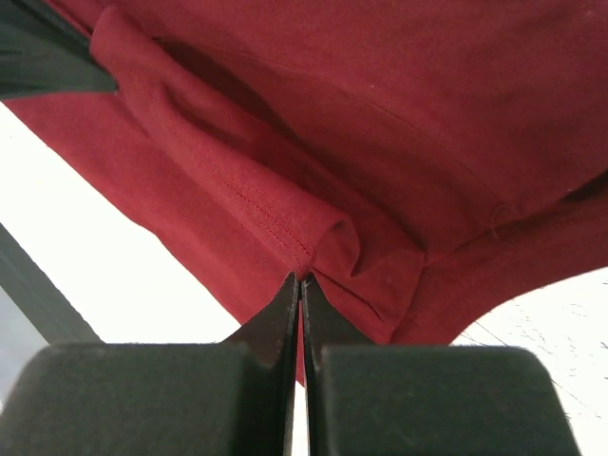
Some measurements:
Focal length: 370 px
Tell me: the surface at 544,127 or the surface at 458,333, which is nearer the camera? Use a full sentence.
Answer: Of the two, the surface at 544,127 and the surface at 458,333, the one nearest the camera is the surface at 544,127.
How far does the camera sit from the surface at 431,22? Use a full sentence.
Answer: Seen from the camera, the surface at 431,22 lies at a depth of 15.7 centimetres.
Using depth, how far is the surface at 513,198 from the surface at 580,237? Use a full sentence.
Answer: The distance of the surface at 513,198 from the surface at 580,237 is about 3.2 centimetres.
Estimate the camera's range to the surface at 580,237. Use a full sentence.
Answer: Seen from the camera, the surface at 580,237 lies at a depth of 15.8 centimetres.
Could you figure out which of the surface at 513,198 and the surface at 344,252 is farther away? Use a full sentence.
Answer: Ranking the surface at 513,198 and the surface at 344,252 by depth, the farther comes out as the surface at 344,252.
